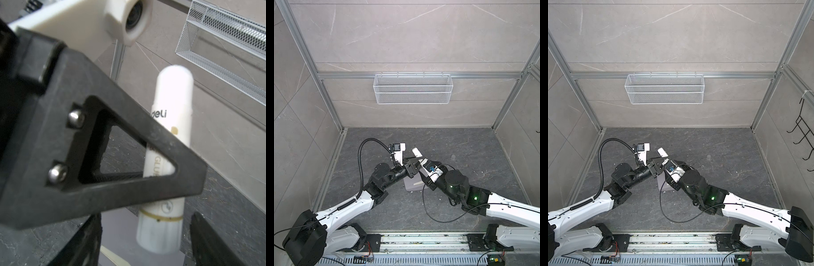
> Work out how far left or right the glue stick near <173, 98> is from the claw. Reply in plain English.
Close to 1.6 cm to the right.
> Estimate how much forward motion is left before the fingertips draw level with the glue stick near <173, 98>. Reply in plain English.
Roughly 2.0 cm ahead of the tips.
